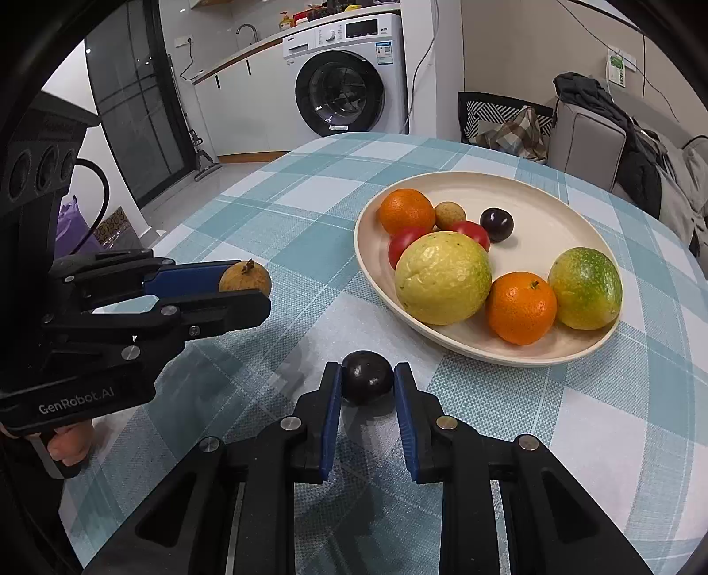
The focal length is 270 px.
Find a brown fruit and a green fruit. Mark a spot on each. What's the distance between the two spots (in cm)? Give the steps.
Brown fruit: pixel (249, 274), depth ≈ 12.4 cm
Green fruit: pixel (443, 272), depth ≈ 11.7 cm
Gap across the image ≈ 9.2 cm
Depth gap = 12.4 - 11.7 = 0.7 cm
Total distance = sqrt(gap across the image^2 + depth gap^2) = sqrt(9.2^2 + 0.7^2) = 9.2 cm
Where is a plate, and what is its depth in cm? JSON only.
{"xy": [547, 228], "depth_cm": 19.1}
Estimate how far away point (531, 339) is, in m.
0.120
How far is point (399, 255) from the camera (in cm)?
16.1
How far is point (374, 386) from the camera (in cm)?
11.4
